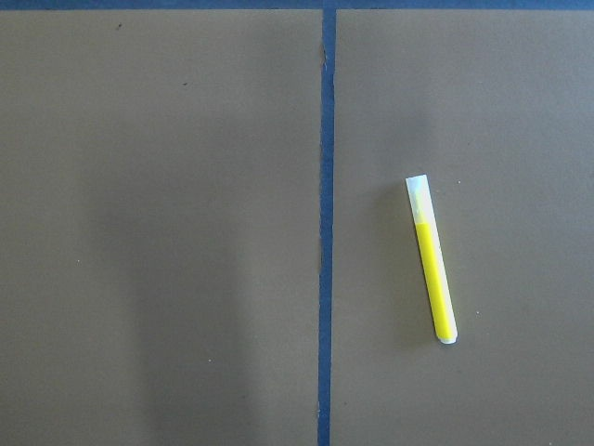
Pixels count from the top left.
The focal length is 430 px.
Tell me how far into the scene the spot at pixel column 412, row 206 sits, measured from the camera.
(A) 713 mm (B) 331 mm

(B)

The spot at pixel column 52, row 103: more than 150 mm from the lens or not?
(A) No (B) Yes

(B)

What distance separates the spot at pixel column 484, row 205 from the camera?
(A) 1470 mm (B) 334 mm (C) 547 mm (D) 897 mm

(B)

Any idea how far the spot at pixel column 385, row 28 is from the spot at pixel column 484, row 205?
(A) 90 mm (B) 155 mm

(B)

